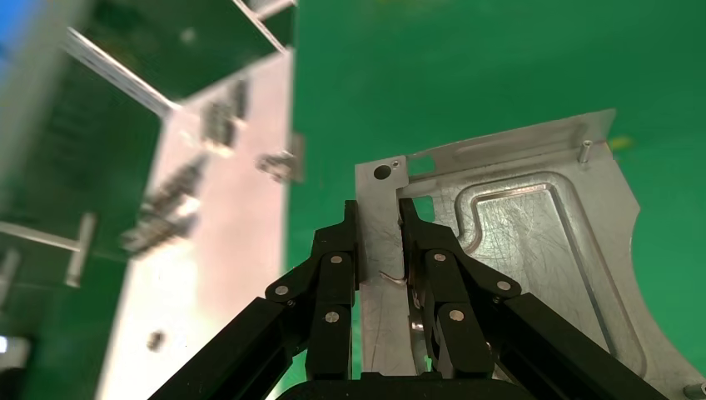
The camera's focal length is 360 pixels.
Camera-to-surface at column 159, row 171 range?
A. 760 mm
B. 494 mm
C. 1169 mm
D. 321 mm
A.
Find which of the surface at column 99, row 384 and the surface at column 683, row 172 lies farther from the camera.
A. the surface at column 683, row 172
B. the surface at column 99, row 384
B.
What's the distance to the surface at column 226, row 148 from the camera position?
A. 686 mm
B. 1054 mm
A.
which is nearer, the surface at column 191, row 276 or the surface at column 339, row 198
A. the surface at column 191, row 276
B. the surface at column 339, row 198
B.
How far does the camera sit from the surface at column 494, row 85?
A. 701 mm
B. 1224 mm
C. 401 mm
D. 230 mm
C.
